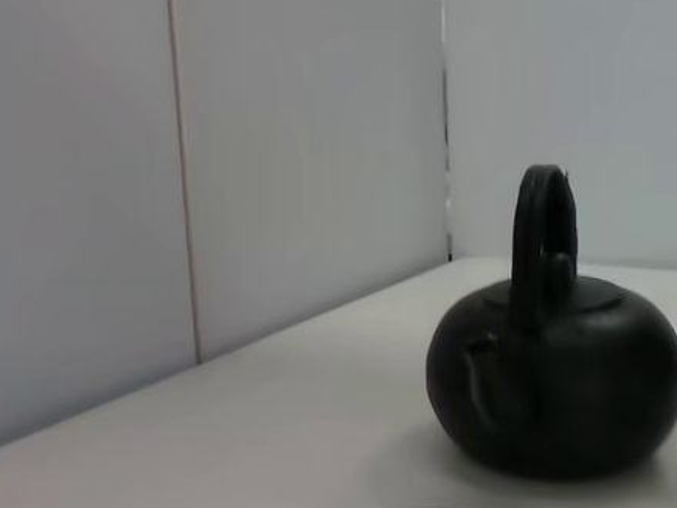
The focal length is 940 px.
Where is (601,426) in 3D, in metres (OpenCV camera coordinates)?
(0.125, 0.082, 0.451)

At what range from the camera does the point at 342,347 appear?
729 mm

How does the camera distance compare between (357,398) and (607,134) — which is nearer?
(357,398)

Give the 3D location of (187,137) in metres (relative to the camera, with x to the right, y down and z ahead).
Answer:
(-0.109, -0.084, 0.680)

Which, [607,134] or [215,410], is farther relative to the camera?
[607,134]

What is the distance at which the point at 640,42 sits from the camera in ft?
2.853

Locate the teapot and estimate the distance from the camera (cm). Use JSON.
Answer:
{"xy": [559, 373], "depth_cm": 44.9}

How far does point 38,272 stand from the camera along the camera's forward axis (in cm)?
58.7

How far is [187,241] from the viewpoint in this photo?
0.690m

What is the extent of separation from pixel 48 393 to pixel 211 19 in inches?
11.33

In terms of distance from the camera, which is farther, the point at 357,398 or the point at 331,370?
the point at 331,370

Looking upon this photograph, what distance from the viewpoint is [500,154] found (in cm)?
97.3

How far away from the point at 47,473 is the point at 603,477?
298 mm

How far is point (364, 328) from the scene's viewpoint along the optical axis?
2.559ft

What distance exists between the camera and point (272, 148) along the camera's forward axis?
0.761 metres

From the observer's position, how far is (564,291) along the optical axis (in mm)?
485

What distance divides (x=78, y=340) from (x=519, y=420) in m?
0.311

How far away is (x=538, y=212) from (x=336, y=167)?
1.289 feet
